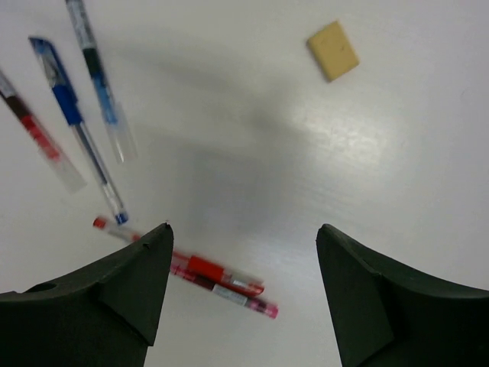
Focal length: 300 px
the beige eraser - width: 0.02 m.
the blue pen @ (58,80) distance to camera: 0.22 m.
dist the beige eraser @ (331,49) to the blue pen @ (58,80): 0.19 m.
